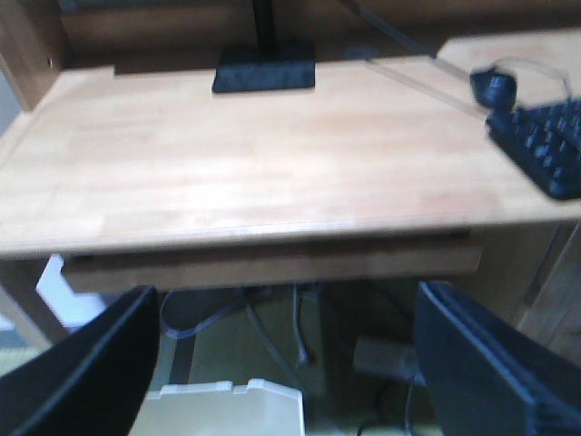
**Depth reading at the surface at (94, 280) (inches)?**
23.3 inches

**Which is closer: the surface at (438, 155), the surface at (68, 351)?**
The surface at (68, 351)

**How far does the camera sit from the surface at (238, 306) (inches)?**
53.3 inches

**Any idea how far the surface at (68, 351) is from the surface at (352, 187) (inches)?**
19.6 inches

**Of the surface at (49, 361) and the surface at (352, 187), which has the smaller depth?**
The surface at (49, 361)

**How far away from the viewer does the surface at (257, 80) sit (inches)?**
30.4 inches

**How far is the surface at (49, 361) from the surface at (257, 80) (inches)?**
28.8 inches

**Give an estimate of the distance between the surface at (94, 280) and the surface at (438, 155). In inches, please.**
19.0 inches

